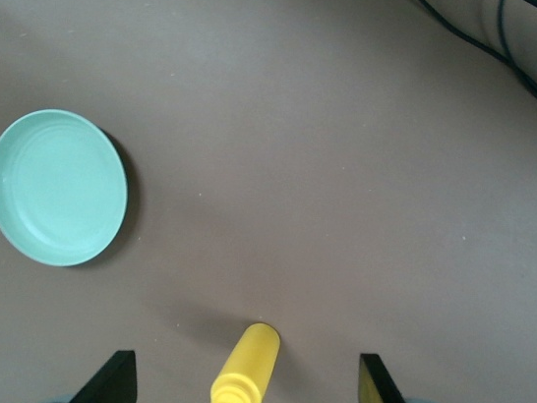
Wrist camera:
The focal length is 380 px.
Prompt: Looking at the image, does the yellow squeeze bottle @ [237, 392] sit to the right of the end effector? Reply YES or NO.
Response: NO

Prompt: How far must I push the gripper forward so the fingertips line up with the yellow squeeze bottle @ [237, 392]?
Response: approximately 6.6 in

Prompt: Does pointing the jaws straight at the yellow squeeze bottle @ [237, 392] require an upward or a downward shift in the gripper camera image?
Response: down

